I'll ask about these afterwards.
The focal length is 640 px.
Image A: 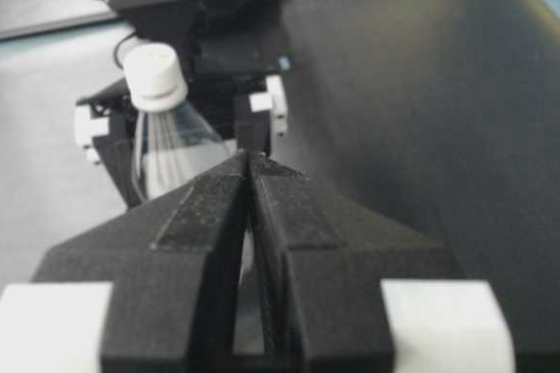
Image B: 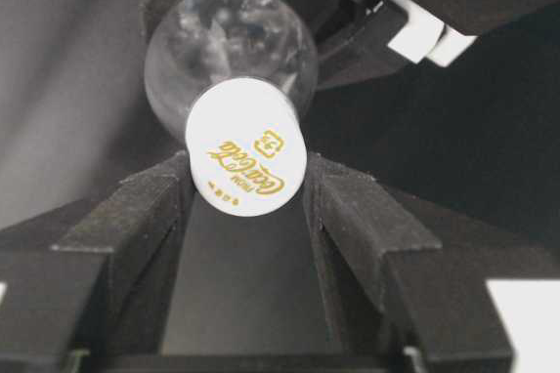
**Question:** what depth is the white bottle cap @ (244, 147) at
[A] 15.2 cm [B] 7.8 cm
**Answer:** A

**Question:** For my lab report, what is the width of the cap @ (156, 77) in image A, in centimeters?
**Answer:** 3.2 cm

